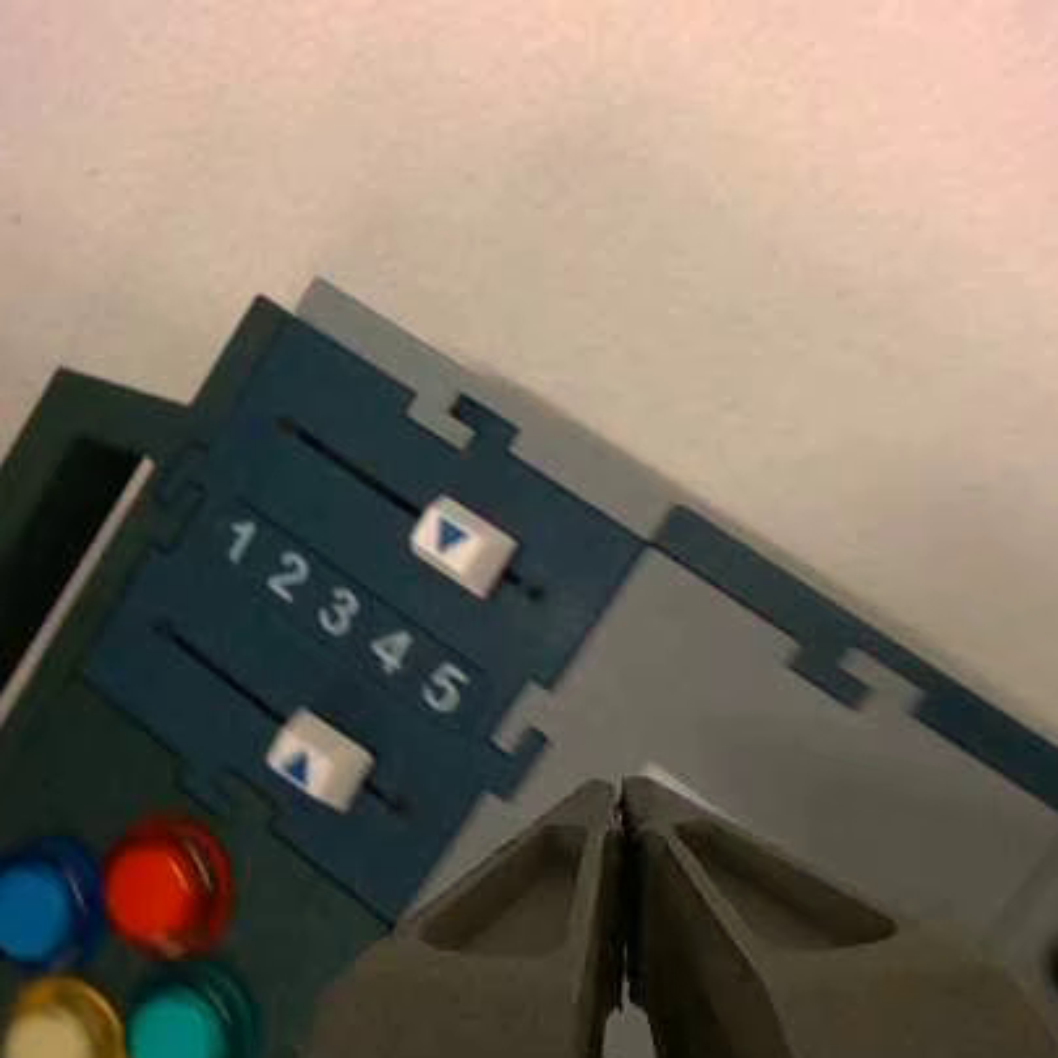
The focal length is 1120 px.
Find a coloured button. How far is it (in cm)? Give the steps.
Location: (168, 881)
Edges: (167, 816), (167, 957)
Span in the image = 957 − 816 = 141 px
Physical span ≈ 3.1 cm
Distance from the camera = focal length × physical span / span in the image = 1120 × 3.1 / 141 = 24.6 cm
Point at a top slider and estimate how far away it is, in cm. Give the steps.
Location: (461, 542)
Edges: (421, 518), (502, 572)
Span in the image = √((502 − 421)² + (572 − 518)²) = 97 px
Physical span ≈ 2.0 cm
Distance from the camera = focal length × physical span / span in the image = 1120 × 2.0 / 97 = 23.1 cm
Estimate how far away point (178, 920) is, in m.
0.245
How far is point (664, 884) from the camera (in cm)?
10.9
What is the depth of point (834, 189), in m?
0.313
